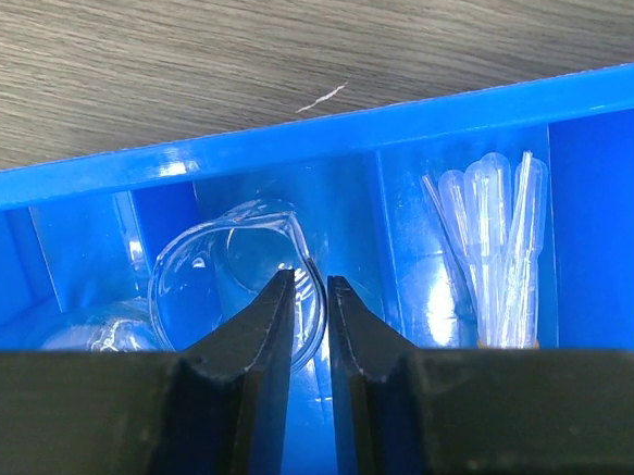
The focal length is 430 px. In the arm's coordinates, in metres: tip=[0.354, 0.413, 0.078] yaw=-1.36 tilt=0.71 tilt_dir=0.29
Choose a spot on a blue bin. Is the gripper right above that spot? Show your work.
Blue bin: pixel (67, 236)
Going straight down, the gripper lands at: (318, 253)
Error right in the image: about -0.121 m
Error up in the image: about 0.008 m
Image right, in the arm's axes = (cos(yaw), sin(yaw)) = (cos(-1.36), sin(-1.36)) = (0.209, -0.978)
Image up, in the arm's axes = (-sin(yaw), cos(yaw)) = (0.978, 0.209)
Move = error right * image right + error up * image up = -0.121 * (0.209, -0.978) + 0.008 * (0.978, 0.209) = (-0.017, 0.120) m
Goal = tip + move = (0.354, 0.413) + (-0.017, 0.120) = (0.337, 0.533) m
Distance to move = sqrt((-0.017)^2 + 0.120^2) = 0.121 m
Lined up (within 0.02 m)? 0.121 >= 0.02, so no
